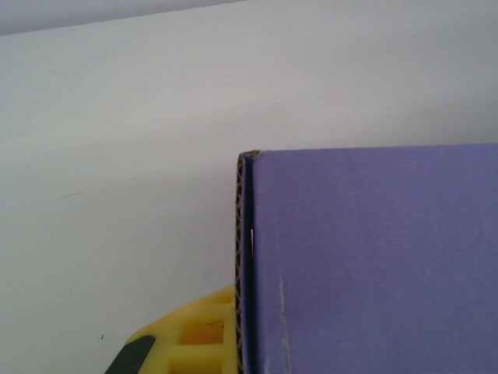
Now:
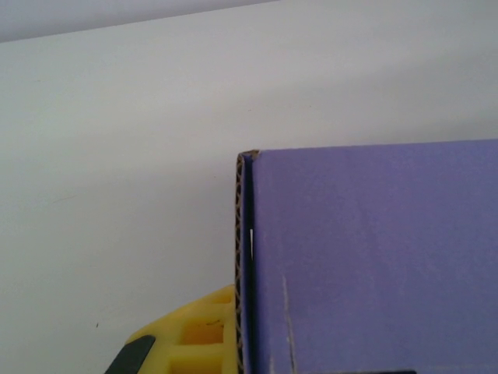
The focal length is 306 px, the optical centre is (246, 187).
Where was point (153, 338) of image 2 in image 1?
on the gripper
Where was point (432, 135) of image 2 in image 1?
[480, 132]
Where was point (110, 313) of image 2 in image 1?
[119, 324]
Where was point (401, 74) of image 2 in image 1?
[441, 67]
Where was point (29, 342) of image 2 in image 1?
[28, 355]
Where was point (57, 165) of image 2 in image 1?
[68, 158]
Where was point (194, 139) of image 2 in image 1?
[215, 133]
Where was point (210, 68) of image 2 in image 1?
[233, 59]
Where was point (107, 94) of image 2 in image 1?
[124, 86]
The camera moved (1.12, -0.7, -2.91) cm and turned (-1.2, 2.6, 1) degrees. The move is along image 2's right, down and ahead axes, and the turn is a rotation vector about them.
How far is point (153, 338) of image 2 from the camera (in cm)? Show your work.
Match in image 1: it moves with the camera, so can't triangulate
Depth ≈ 6.3 cm
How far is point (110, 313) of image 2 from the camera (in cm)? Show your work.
Match in image 1: (119, 324)
Lens distortion: small
Corrected for the turn = (119, 324) rotated by (1.2, -2.6, -1) degrees = (106, 321)
Shift in y = 321 − 313 = 8 px, too small to triangulate
Depth ≈ 22.0 cm
